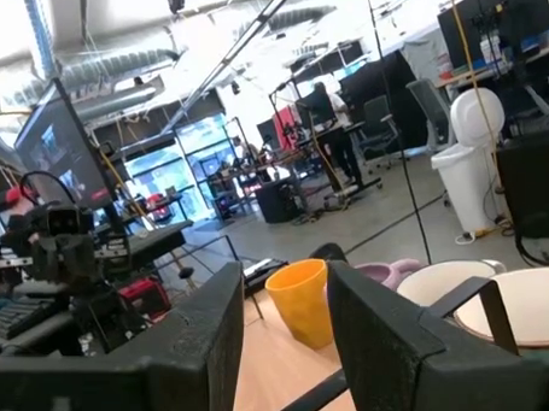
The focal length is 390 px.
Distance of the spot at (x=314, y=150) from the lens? Close to 4.63 m.
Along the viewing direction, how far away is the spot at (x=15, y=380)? 0.03 m from the camera.
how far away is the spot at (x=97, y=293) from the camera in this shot 0.68 m from the camera.
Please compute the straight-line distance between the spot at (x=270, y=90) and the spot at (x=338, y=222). roughly 2.18 m
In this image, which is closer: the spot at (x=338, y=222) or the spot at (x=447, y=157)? The spot at (x=447, y=157) sits closer.
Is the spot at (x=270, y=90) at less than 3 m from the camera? No
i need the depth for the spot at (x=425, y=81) Depth: 3.20 m.
